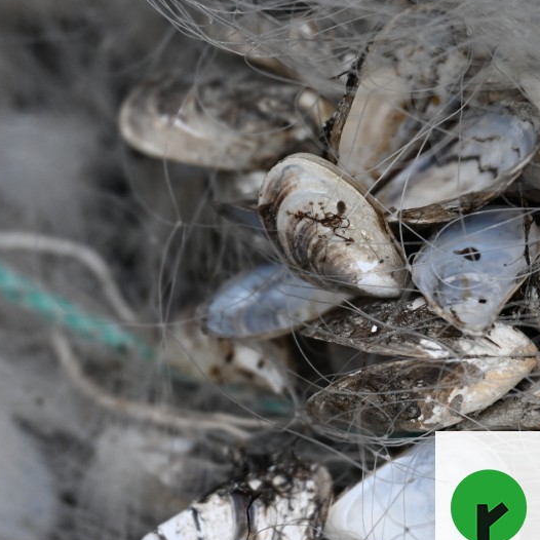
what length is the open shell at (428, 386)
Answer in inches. 1.0 in
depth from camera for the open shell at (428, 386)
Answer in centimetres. 14.0 cm
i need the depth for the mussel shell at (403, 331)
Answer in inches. 5.5 in
